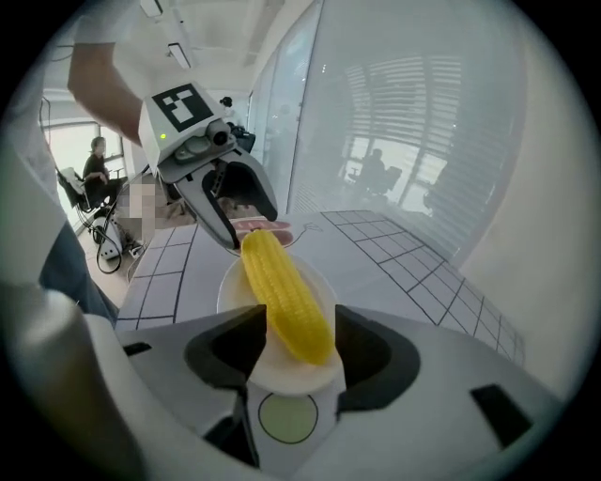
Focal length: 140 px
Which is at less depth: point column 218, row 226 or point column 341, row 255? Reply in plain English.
Looking at point column 218, row 226 and point column 341, row 255, the camera sits closer to point column 218, row 226.
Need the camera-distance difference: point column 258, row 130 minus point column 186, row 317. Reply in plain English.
The distance from the camera to point column 258, row 130 minus the distance to point column 186, row 317 comes out to 176.1 centimeters.
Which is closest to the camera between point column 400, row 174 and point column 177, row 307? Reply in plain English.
Of point column 400, row 174 and point column 177, row 307, the camera is closer to point column 177, row 307.
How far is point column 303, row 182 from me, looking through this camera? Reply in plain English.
Measured from the camera, point column 303, row 182 is 89.7 centimeters away.
